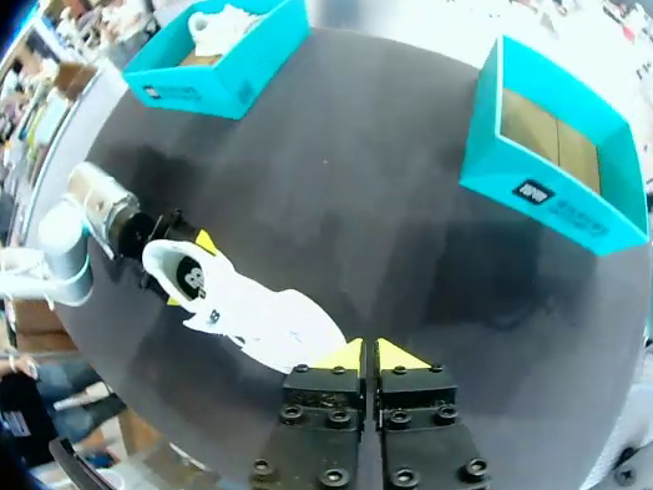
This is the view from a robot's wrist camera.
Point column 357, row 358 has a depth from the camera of 98mm.
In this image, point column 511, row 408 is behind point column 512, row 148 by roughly 51mm.
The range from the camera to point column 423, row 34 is 459mm.
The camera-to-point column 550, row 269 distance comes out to 326mm.
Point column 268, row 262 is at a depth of 385mm.
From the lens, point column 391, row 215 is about 378mm away.
